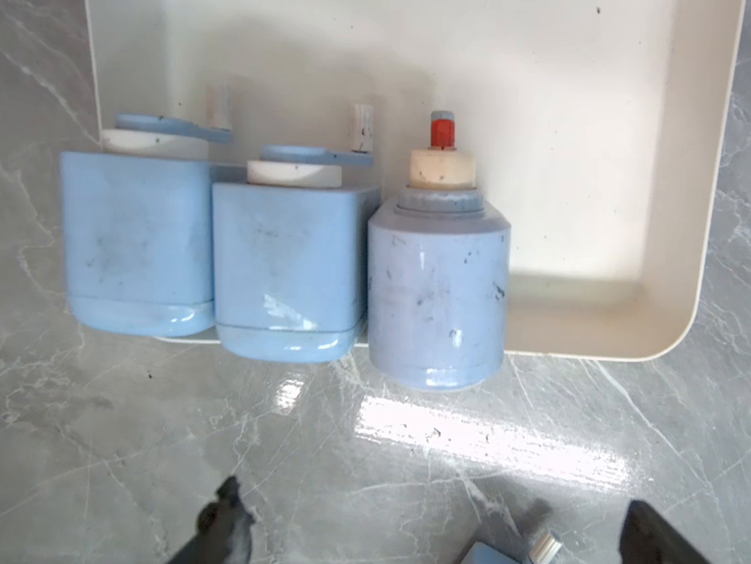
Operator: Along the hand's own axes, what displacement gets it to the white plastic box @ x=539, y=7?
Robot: Right 0.049 m, then up 0.098 m, then forward 0.186 m
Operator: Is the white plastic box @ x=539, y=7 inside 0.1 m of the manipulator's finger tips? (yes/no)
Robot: No
